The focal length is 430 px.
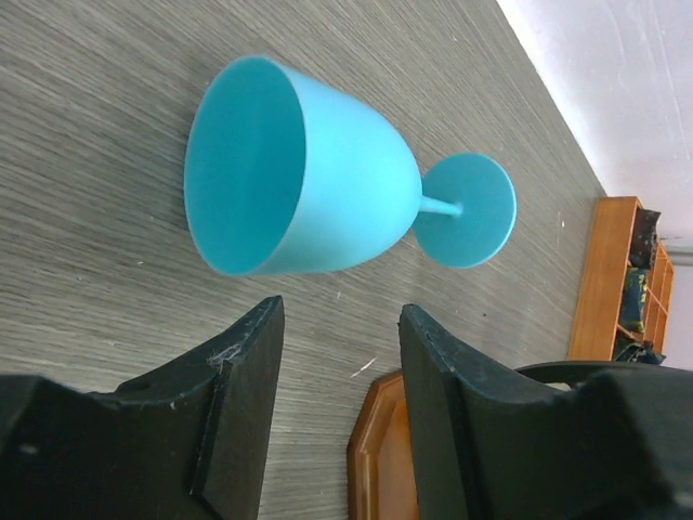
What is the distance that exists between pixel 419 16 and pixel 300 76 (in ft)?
0.64

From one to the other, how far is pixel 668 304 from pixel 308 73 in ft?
2.77

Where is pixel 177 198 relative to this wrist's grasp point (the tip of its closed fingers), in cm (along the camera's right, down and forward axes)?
(-7.2, -4.5, 3.6)

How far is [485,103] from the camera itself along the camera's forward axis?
363 millimetres

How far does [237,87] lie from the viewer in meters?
0.16

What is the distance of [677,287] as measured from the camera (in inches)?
30.90

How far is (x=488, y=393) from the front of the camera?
6.9 centimetres

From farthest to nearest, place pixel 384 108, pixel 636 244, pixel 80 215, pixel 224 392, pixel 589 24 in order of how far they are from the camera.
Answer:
pixel 636 244, pixel 589 24, pixel 384 108, pixel 80 215, pixel 224 392

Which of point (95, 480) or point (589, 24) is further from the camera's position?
point (589, 24)

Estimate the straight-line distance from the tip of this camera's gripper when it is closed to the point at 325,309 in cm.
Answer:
10.3

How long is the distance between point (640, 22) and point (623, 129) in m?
0.17

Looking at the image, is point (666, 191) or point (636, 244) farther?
point (666, 191)

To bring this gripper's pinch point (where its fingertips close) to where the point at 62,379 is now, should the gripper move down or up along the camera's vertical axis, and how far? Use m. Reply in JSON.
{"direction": "down", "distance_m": 0.028}

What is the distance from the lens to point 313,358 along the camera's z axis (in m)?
0.25

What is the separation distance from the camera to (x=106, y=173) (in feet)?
0.54

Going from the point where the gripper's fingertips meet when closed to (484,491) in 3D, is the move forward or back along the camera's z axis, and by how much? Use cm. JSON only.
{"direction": "back", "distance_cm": 8.4}

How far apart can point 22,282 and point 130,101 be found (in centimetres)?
8.0

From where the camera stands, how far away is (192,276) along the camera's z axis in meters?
0.19

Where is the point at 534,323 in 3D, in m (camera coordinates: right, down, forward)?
(0.209, 0.068, 0.468)

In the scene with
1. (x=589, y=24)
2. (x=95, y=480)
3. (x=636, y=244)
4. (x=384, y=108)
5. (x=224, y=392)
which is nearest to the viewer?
(x=95, y=480)

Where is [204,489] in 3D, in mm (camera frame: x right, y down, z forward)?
(-23, 37, 69)

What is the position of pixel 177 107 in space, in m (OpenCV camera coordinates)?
(-0.074, -0.067, 0.183)

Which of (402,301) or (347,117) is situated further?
(402,301)

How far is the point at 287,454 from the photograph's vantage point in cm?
23.9

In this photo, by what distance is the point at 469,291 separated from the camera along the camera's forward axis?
1.197 feet

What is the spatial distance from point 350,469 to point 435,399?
0.21m

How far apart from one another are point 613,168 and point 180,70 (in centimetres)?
61.3
